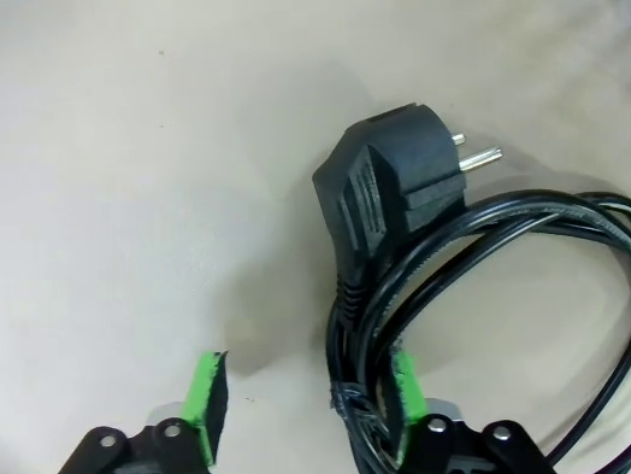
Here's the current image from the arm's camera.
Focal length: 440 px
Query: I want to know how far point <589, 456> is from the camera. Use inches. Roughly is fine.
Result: About 7 in.
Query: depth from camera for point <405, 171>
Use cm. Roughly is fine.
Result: Close to 11 cm.
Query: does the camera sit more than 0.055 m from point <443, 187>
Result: Yep.
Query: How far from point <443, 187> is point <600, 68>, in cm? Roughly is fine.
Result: That's roughly 9 cm.
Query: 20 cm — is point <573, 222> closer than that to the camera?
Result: Yep.
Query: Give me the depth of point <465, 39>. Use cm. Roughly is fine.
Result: That's 13 cm.
